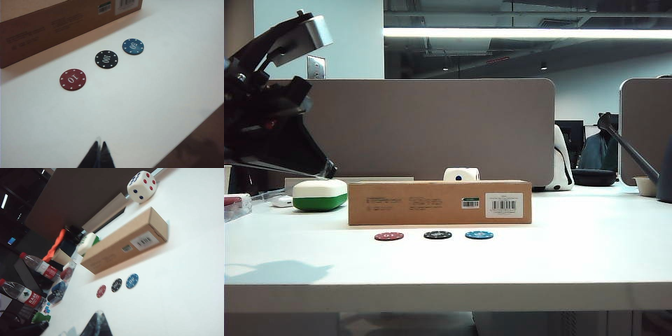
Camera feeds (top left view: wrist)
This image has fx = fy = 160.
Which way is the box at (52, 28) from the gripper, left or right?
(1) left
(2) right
(1)
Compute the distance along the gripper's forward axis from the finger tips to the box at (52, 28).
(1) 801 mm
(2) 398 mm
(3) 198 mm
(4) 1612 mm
(3)
